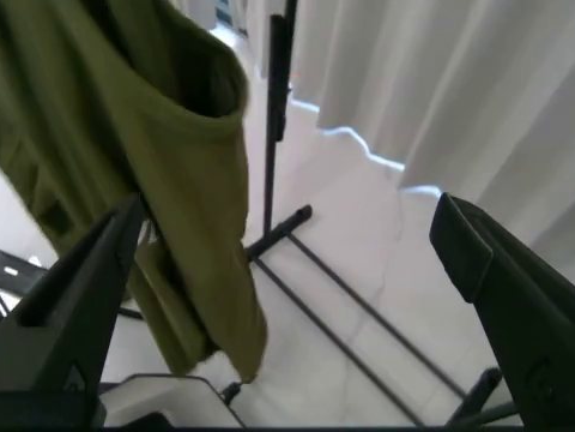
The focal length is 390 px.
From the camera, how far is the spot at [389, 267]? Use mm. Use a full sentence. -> The camera is separated from the spot at [389, 267] by 1261 millimetres.
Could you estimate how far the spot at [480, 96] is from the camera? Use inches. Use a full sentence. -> The spot at [480, 96] appears at a camera distance of 44.3 inches.
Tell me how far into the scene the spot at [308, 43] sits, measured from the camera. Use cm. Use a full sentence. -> The z-distance from the camera to the spot at [308, 43] is 149.1 centimetres.
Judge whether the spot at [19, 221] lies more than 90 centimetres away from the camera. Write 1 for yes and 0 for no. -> 1
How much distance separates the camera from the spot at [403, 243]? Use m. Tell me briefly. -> The spot at [403, 243] sits 1.316 metres from the camera.
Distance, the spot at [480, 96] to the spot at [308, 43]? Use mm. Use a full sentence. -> The vector from the spot at [480, 96] to the spot at [308, 43] has a length of 675 millimetres.
